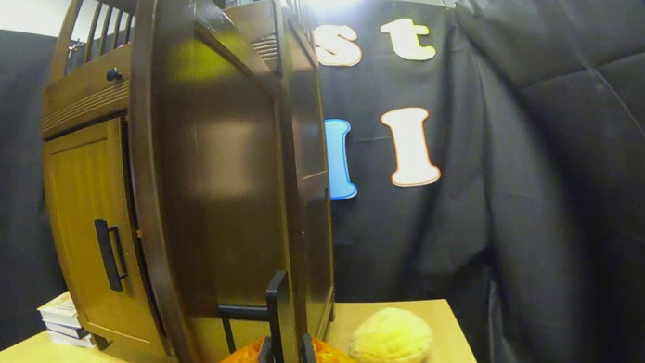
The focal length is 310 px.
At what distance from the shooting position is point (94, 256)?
1.426ft

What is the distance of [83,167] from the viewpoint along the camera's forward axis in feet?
1.36

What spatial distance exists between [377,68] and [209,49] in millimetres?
1007

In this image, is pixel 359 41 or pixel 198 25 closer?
pixel 198 25

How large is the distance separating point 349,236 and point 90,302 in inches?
31.21

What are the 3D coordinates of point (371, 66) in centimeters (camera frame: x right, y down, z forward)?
(19.4, -49.4, 103.8)

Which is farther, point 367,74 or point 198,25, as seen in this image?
point 367,74

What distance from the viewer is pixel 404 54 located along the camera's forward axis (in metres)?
1.05

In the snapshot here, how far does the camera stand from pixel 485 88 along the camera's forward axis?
0.94 metres

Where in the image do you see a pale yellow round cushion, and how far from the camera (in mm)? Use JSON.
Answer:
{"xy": [392, 340], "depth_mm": 476}

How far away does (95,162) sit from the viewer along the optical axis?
0.41 metres

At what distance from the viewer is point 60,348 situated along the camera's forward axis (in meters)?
0.43

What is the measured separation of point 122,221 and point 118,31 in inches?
30.44

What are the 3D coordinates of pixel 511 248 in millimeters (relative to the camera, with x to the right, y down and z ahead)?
(611, 215, 785)

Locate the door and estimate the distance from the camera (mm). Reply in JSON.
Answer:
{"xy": [220, 179], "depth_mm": 166}

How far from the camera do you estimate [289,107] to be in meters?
0.35

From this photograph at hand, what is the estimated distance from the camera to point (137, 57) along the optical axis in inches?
3.77

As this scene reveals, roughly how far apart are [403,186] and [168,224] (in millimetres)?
927

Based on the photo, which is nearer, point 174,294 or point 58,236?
point 174,294
